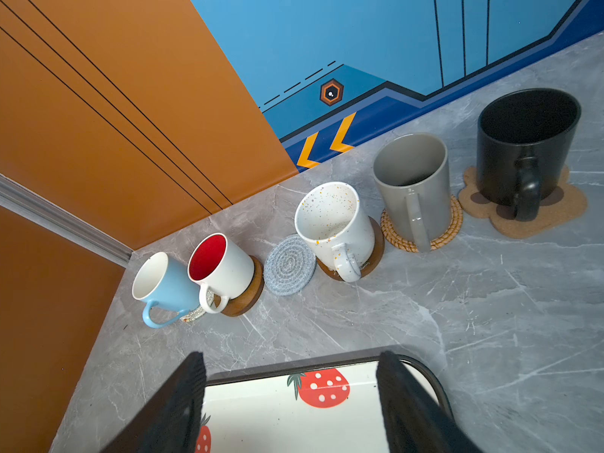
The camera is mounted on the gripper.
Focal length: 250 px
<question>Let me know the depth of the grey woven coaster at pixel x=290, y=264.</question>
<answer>43.9 centimeters.</answer>
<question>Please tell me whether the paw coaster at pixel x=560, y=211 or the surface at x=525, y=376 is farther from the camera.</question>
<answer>My answer is the paw coaster at pixel x=560, y=211.</answer>
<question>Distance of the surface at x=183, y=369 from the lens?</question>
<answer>8.1 centimeters or so.</answer>
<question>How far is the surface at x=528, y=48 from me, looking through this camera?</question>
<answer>The surface at x=528, y=48 sits about 44.0 centimeters away.</answer>
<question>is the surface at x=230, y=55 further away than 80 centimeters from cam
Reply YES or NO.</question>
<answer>NO</answer>
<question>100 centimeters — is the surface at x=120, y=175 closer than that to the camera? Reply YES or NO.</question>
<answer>YES</answer>
